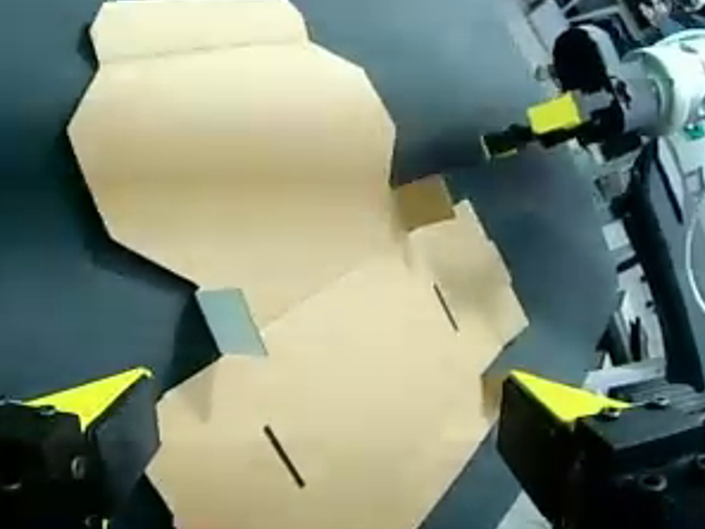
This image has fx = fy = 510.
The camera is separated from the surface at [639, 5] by 3325 millimetres.
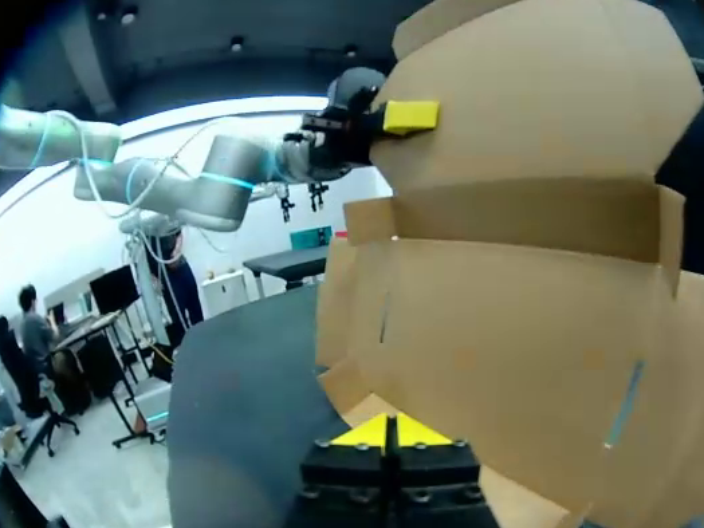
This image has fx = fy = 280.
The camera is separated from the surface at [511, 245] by 144 millimetres.
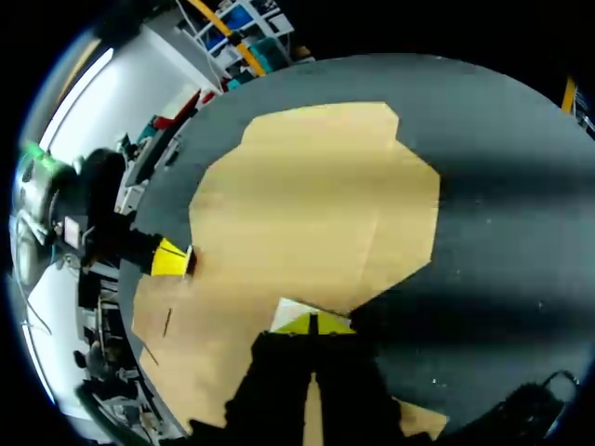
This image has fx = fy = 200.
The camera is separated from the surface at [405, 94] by 146 millimetres.
